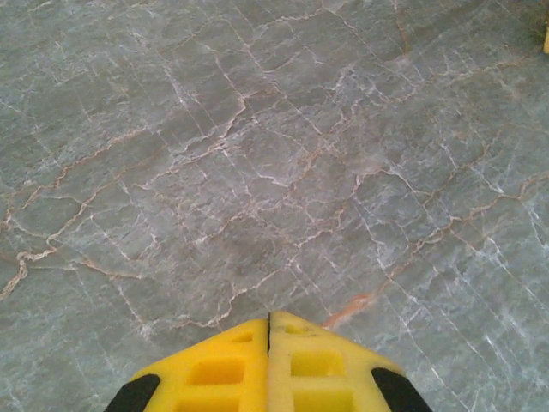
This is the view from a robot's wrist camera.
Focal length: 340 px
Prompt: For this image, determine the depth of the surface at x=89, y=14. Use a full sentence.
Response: The surface at x=89, y=14 appears at a camera distance of 0.141 m.

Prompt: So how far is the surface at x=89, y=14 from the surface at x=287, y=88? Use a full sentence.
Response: The surface at x=89, y=14 and the surface at x=287, y=88 sit about 0.089 m from each other.

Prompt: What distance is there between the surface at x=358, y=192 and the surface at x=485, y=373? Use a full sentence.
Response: Measured point to point, the surface at x=358, y=192 and the surface at x=485, y=373 are 0.089 m apart.

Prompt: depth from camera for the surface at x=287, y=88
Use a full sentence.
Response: By my estimate, the surface at x=287, y=88 is 0.144 m from the camera.

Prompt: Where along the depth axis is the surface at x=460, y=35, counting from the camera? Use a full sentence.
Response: The surface at x=460, y=35 is at a depth of 0.154 m.

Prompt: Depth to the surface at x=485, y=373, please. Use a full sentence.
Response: In camera coordinates, the surface at x=485, y=373 has a depth of 0.136 m.

